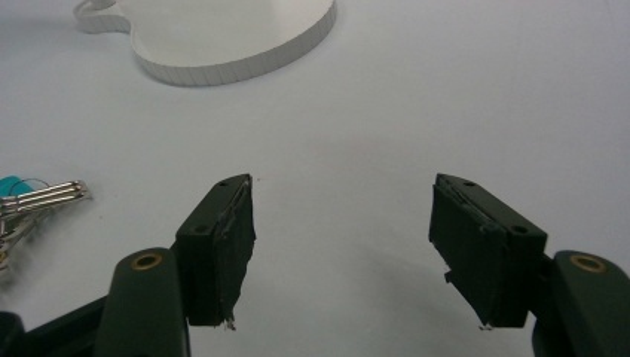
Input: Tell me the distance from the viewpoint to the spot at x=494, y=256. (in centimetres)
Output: Around 6.9 cm
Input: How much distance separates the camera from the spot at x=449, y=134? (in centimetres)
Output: Around 17.0 cm
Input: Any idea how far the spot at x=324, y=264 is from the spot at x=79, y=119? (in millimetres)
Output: Around 203 mm
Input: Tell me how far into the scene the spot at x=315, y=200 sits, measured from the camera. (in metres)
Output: Around 0.157 m
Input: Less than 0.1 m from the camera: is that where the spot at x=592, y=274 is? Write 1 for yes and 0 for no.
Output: 1
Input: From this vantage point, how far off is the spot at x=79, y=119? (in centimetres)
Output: Around 22.3 cm
